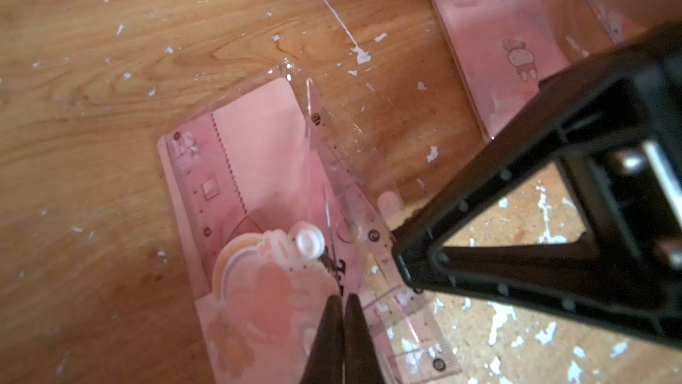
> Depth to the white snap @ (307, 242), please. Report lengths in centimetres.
12.5 cm
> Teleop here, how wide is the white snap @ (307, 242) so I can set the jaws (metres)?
0.013 m
